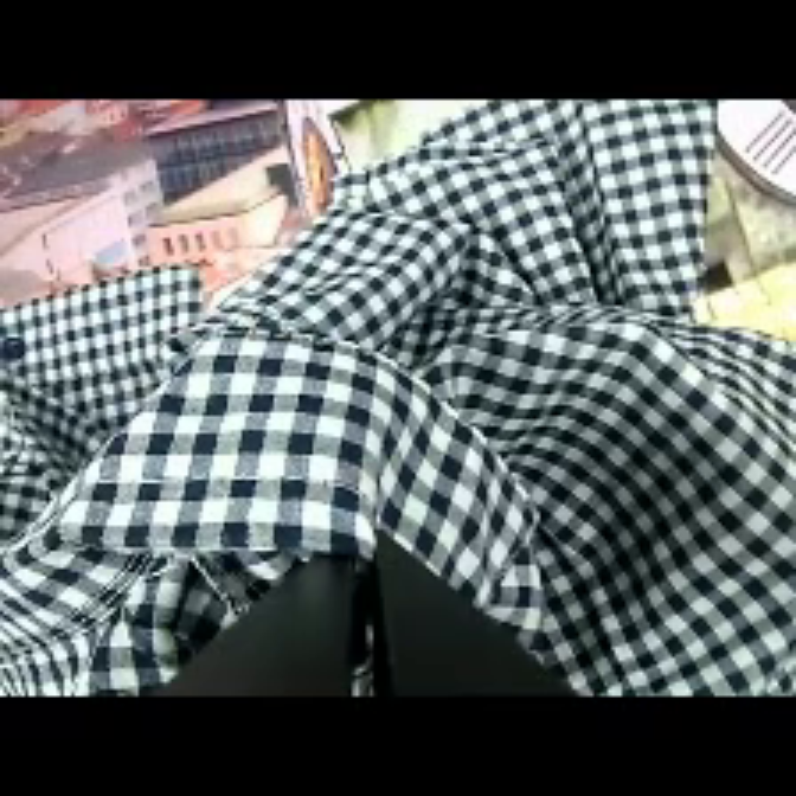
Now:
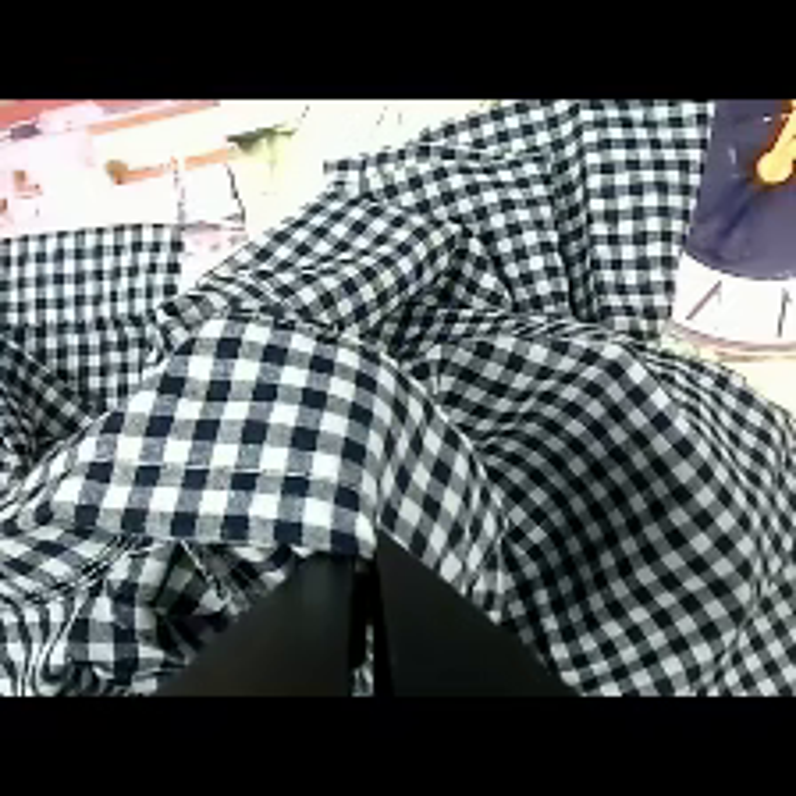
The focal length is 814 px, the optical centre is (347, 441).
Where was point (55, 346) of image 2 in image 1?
[92, 397]
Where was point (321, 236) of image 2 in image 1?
[326, 254]
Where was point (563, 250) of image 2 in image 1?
[580, 235]
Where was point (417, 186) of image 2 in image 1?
[421, 191]
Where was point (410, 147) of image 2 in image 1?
[410, 152]
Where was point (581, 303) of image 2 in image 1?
[606, 287]
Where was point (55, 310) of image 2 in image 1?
[88, 363]
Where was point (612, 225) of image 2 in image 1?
[627, 201]
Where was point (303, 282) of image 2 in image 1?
[309, 302]
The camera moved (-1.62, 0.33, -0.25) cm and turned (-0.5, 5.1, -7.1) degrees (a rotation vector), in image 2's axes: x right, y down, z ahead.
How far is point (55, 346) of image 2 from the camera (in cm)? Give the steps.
Match in image 1: (92, 397)
Lens distortion: small
Corrected for the turn = (92, 397) rotated by (0.5, -5.1, 7.1) degrees = (18, 352)
Parallax in x = 18 − 55 = -37 px
Pixels from centre = 18 − 347 = -329 px
Depth = (focal length × move right − pixels from centre × move ahead) / parallax = (814 × (-1.62) − (-329) × (-0.25)) / (-37) = (-1318.68 − 82.25) / (-37) = -1400.93 / (-37) = 37.9 cm
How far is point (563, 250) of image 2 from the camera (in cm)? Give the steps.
Match in image 1: (580, 235)
Lens distortion: small
Corrected for the turn = (580, 235) rotated by (0.5, -5.1, 7.1) degrees = (527, 258)
Parallax in x = 527 − 563 = -36 px
Pixels from centre = 527 − 347 = 180 px
Depth = (focal length × move right − pixels from centre × move ahead) / parallax = (814 × (-1.62) − 180 × (-0.25)) / (-36) = (-1318.68 − (-45)) / (-36) = -1273.68 / (-36) = 35.4 cm
